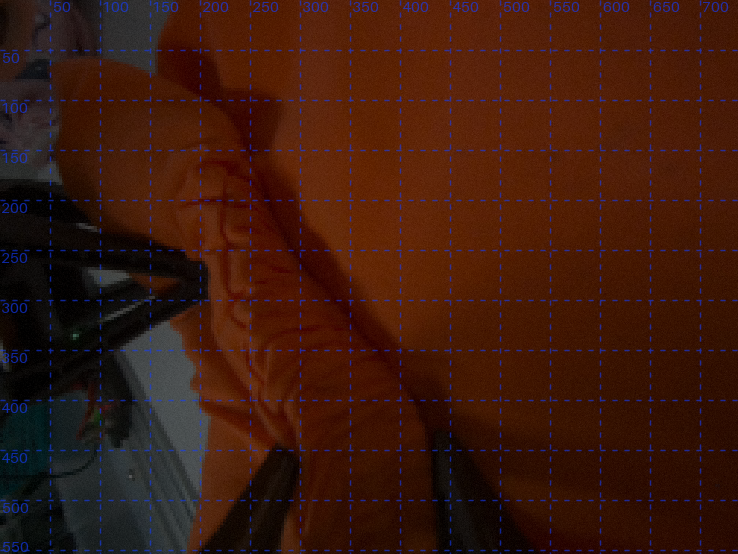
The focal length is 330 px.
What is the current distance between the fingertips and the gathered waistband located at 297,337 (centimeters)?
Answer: 3.6 centimeters
